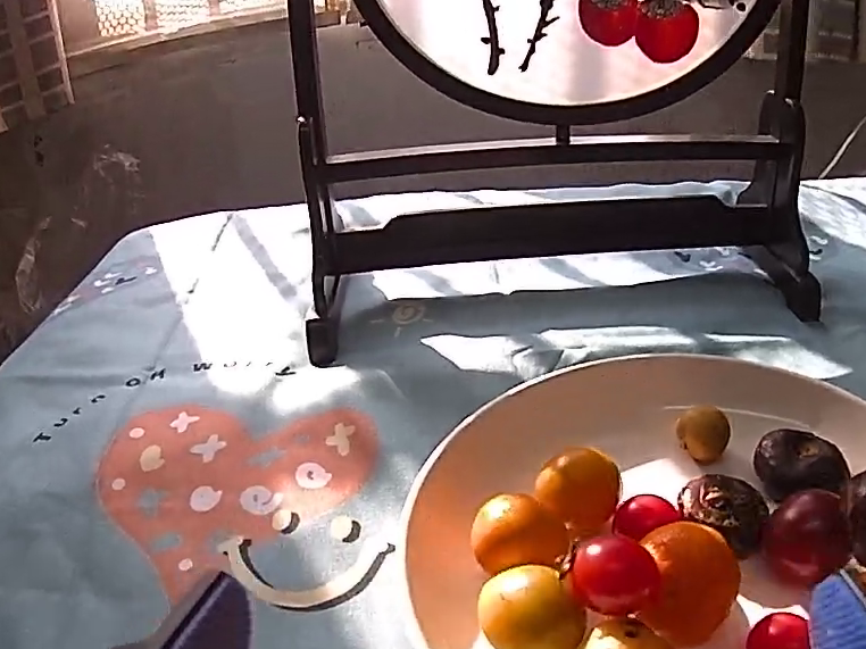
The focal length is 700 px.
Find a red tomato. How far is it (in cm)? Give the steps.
Location: (613, 570)
Edge pixels: (571, 575), (659, 575)
Apparent size = 659 - 571 = 88 px
Real size ≈ 3.1 cm
Distance from the camera = focal length · real size / apparent size = 700 · 3.1 / 88 = 24.7 cm
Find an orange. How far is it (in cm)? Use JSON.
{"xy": [700, 575], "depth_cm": 24.2}
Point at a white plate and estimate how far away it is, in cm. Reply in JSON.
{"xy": [618, 406], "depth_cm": 36.4}
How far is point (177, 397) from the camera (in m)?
0.385
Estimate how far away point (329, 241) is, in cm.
46.3
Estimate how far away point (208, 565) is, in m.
0.288
